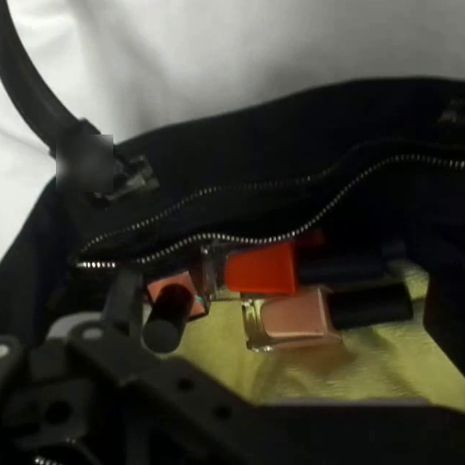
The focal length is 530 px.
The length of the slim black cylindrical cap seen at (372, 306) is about 37 millimetres.
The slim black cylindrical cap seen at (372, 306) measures 17 millimetres across.
